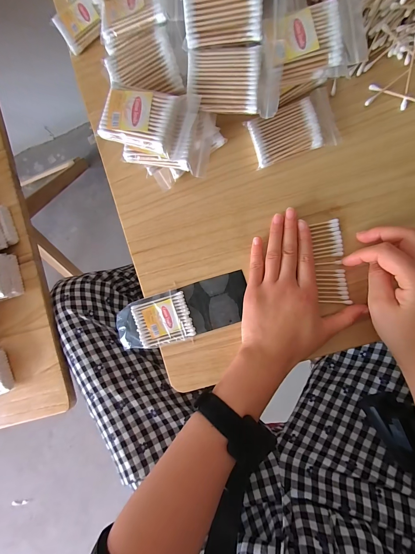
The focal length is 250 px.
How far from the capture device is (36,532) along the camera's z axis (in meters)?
0.975

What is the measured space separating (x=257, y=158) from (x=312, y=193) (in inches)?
3.01

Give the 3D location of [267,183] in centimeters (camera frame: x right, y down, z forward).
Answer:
(7.1, -11.0, 30.1)

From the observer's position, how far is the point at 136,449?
1.022 ft

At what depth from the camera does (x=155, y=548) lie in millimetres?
178

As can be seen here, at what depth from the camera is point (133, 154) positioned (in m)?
0.267

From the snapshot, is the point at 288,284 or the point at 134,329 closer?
the point at 288,284

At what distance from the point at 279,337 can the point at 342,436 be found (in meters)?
0.158

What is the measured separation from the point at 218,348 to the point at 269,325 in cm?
7.6

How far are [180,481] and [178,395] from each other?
0.473 feet

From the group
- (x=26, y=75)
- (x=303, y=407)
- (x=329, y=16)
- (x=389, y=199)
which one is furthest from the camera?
(x=26, y=75)

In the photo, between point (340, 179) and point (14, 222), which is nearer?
point (340, 179)

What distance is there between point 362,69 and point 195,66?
0.628 feet

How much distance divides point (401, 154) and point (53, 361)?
50.0cm

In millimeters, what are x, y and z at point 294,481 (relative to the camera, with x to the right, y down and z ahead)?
(95, 225, 281)

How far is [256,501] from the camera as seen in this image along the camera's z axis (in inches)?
10.94

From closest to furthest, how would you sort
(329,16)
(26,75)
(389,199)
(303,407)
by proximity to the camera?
(329,16), (389,199), (303,407), (26,75)

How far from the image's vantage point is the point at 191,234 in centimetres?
31.9

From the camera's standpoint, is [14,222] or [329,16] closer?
[329,16]

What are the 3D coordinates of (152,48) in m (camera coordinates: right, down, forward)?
(-0.056, -0.230, 0.257)

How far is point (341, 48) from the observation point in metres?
0.235

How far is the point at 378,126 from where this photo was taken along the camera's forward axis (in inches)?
11.28

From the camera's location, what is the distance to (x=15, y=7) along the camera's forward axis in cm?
67.7
